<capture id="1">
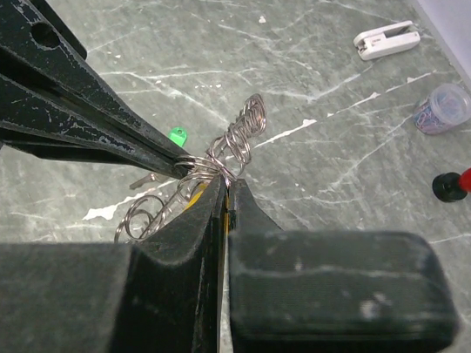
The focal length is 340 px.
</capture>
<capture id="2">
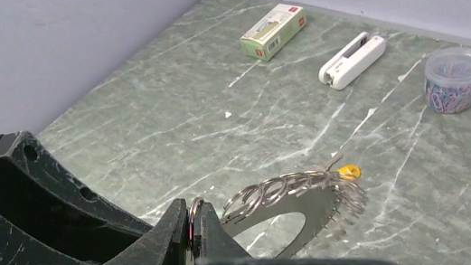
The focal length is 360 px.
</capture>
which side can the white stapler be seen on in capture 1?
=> Right
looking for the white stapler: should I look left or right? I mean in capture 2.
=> Right
